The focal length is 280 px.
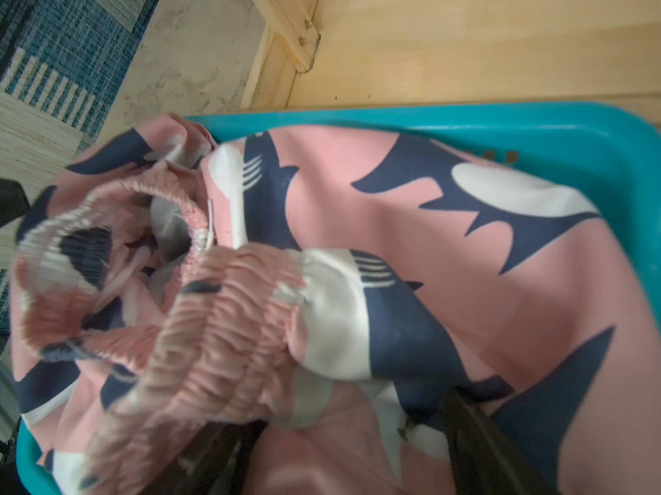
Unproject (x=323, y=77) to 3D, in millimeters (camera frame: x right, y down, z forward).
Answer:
(-7, -179, 314)

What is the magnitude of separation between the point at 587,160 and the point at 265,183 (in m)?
0.145

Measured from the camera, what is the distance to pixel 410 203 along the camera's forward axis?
0.120m

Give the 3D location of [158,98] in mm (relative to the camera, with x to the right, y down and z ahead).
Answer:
(-270, -220, 459)

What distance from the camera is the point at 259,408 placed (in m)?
0.077

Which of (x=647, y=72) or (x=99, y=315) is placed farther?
(x=647, y=72)

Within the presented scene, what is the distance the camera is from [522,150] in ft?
0.424

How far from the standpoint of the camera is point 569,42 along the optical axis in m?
0.211

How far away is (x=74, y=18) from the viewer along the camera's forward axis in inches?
20.27

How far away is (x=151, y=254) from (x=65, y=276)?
3.5 centimetres

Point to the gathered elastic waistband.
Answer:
(198, 300)

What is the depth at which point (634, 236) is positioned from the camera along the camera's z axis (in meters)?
0.099

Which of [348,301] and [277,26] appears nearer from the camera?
[348,301]

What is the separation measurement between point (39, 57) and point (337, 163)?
25.71 inches

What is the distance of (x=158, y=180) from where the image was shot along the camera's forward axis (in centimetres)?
14.9

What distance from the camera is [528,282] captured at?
98 millimetres

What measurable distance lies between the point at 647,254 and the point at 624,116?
0.172 ft

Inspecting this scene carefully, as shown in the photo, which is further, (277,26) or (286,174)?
(277,26)
